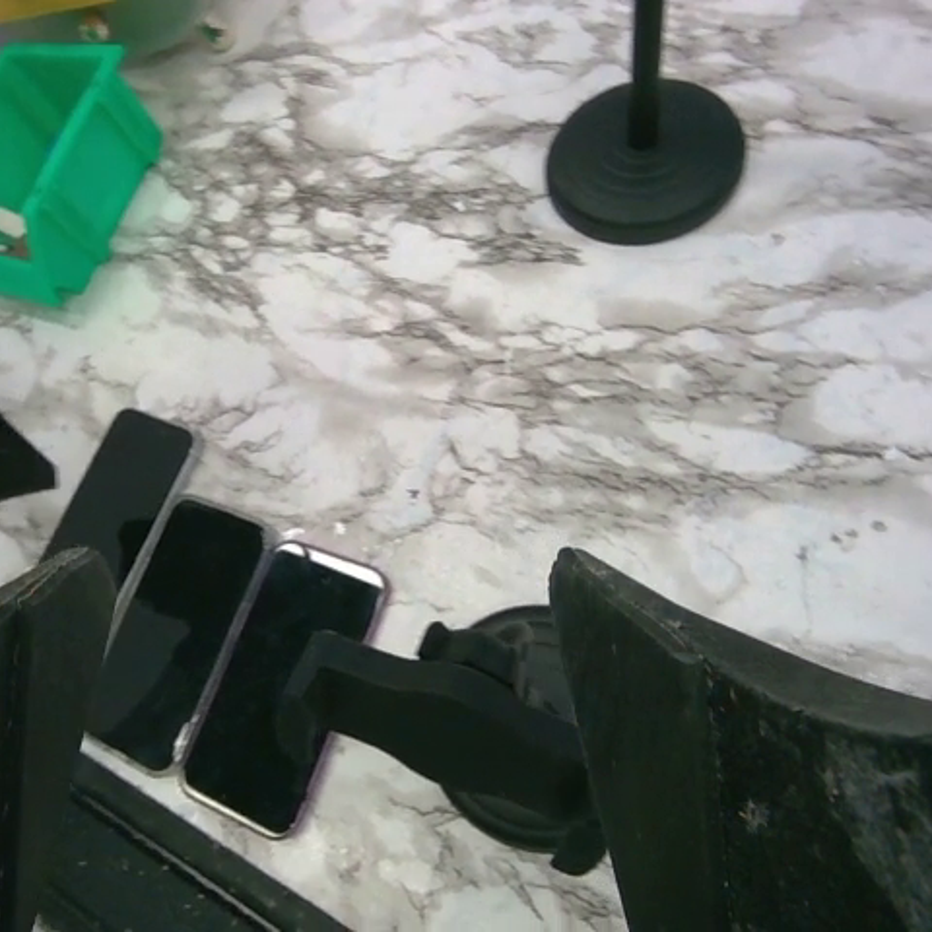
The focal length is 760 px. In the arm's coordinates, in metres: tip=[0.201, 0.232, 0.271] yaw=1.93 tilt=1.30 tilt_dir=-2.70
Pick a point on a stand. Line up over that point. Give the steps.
Stand: pixel (645, 164)
Going straight down, the gripper lands at: (502, 713)
Error right in the picture ≈ 0.113 m
Error up in the picture ≈ 0.294 m
Picture right, in the arm's axes = (cos(yaw), sin(yaw)) = (cos(1.93), sin(1.93)) = (-0.352, 0.936)
Picture up, in the arm's axes = (-sin(yaw), cos(yaw)) = (-0.936, -0.352)
Move = error right × picture right + error up × picture up = 0.113 × (-0.352, 0.936) + 0.294 × (-0.936, -0.352) = (-0.315, 0.002) m
New position = tip + move = (0.201, 0.232) + (-0.315, 0.002) = (-0.114, 0.234) m
Length of the move = √((-0.315)² + 0.002²) = 0.315 m
Lined up already (within 0.02 m)? 0.315 ≥ 0.02, so no
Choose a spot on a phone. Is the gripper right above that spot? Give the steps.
Phone: pixel (313, 591)
Going straight down, the gripper lands at: (502, 713)
Error right in the picture ≈ -0.095 m
Error up in the picture ≈ 0.068 m
Picture right, in the arm's axes = (cos(yaw), sin(yaw)) = (cos(1.93), sin(1.93)) = (-0.352, 0.936)
Picture up, in the arm's axes = (-sin(yaw), cos(yaw)) = (-0.936, -0.352)
Move = error right × picture right + error up × picture up = -0.095 × (-0.352, 0.936) + 0.068 × (-0.936, -0.352) = (-0.030, -0.113) m
New position = tip + move = (0.201, 0.232) + (-0.030, -0.113) = (0.171, 0.119) m
Length of the move = √((-0.030)² + (-0.113)²) = 0.117 m
Lined up (within 0.02 m)? 0.117 ≥ 0.02, so no
